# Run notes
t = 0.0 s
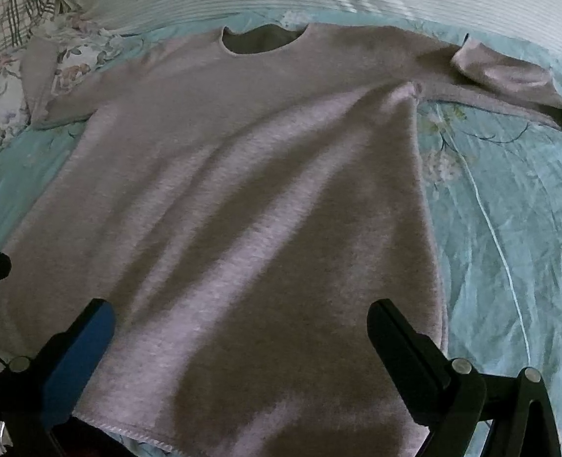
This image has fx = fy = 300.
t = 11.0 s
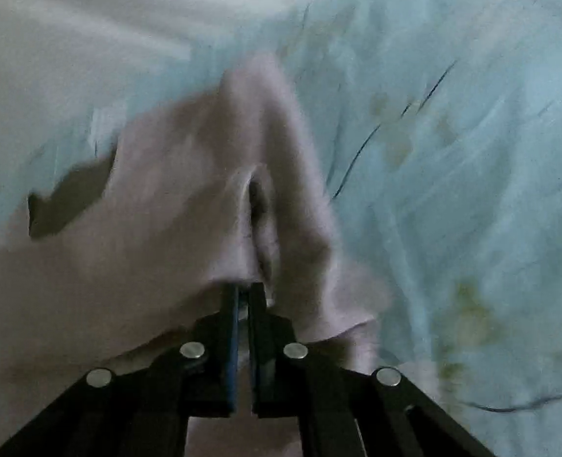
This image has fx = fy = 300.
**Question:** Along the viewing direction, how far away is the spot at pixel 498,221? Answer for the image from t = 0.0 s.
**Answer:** The depth is 195 mm.

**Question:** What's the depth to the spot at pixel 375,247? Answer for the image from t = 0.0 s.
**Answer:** It's 200 mm away.

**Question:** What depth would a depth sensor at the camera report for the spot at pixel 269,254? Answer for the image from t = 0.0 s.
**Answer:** Looks like 225 mm.

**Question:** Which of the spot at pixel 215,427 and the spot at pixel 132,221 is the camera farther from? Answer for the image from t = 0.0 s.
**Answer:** the spot at pixel 132,221

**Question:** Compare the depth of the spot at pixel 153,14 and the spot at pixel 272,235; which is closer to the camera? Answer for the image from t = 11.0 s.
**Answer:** That's the spot at pixel 272,235.

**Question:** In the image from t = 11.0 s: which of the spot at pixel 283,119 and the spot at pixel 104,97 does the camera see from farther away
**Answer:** The spot at pixel 104,97 is farther.

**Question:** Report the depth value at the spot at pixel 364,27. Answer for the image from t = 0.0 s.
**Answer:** The depth is 405 mm.

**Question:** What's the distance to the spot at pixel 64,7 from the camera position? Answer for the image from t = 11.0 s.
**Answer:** It's roughly 203 mm from the lens.

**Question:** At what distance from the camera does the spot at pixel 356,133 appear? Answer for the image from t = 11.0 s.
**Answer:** 179 mm or so.

